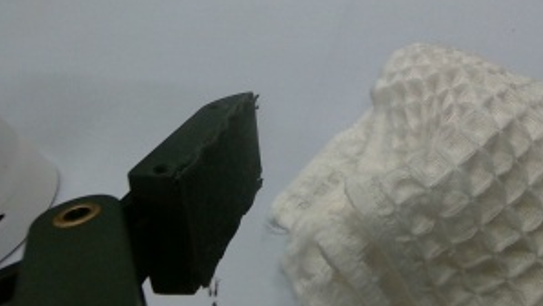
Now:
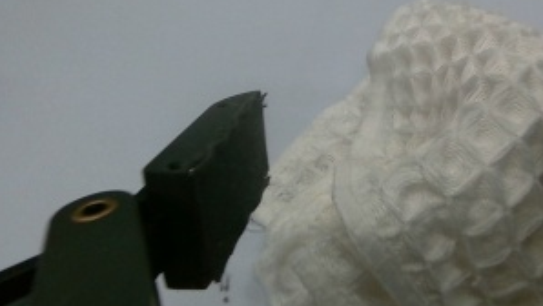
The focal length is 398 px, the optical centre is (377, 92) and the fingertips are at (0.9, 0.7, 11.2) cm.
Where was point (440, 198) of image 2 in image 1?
[422, 189]
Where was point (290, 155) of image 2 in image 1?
[308, 172]
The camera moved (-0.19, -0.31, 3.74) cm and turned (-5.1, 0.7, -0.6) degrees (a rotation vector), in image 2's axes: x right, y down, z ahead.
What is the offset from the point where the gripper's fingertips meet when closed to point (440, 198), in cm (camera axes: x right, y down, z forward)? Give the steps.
Match in image 1: (422, 189)
Lens distortion: small
With the camera's turn undone = (422, 189) rotated by (5.1, -0.7, 0.6) degrees = (416, 153)
Shift in y = 153 - 198 = -45 px
Pixels from centre = 153 - 92 = 61 px
Depth = (focal length × move down - pixels from centre × move ahead) / shift = (398 × (-0.31) - 61 × 3.74) / (-45) = (-123.38 - 228.14) / (-45) = -351.52 / (-45) = 7.8 cm
Right of the camera = (x - centre x) × depth / focal length = (440 - 377) × 7.8 / 398 = 1.2 cm
Down from the camera = (y - centre y) × depth / focal length = (198 - 92) × 7.8 / 398 = 2.1 cm
From the fingertips = (right, down, depth) - fingertips = (1.2, 2.1, 7.8) - (0.9, 0.7, 11.2) = (0.3, 1.4, -3.4) cm
Between the fingers? maybe
